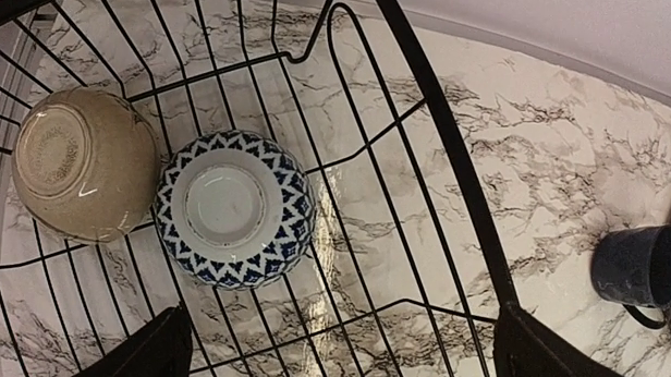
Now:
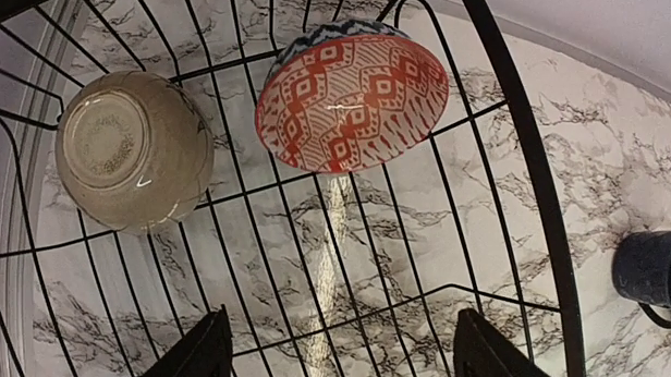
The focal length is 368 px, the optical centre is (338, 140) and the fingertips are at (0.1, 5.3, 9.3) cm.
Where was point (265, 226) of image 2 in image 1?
[209, 242]
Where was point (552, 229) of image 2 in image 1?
[486, 239]
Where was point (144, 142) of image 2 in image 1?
[86, 151]
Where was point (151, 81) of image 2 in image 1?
[93, 95]
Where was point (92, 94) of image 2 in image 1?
[39, 109]
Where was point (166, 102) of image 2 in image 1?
[105, 114]
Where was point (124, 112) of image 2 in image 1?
[68, 124]
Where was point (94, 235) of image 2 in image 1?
[50, 255]
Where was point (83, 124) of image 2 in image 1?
[33, 137]
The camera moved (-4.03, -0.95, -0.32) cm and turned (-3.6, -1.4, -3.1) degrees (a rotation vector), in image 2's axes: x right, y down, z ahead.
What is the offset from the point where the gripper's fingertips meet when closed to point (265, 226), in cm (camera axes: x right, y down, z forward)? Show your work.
Match in image 1: (209, 242)
Lens distortion: too large to triangulate
Depth by eye ≈ 27.7 cm
Right of the camera ≈ -5.7 cm
Down from the camera ≈ 6.6 cm
Offset = (right, down, depth) − fingertips = (-5.7, 6.6, 27.7) − (0.1, 5.3, 9.3) = (-5.8, 1.3, 18.4) cm
Would the fingertips close on that exact spot? no
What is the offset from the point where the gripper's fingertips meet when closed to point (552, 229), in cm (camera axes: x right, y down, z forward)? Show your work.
Match in image 1: (486, 239)
Lens distortion: too large to triangulate
Depth by eye ≈ 15.7 cm
Right of the camera ≈ 10.6 cm
Down from the camera ≈ 4.4 cm
Offset = (right, down, depth) − fingertips = (10.6, 4.4, 15.7) − (0.1, 5.3, 9.3) = (10.5, -0.9, 6.4) cm
Would the fingertips close on that exact spot? no
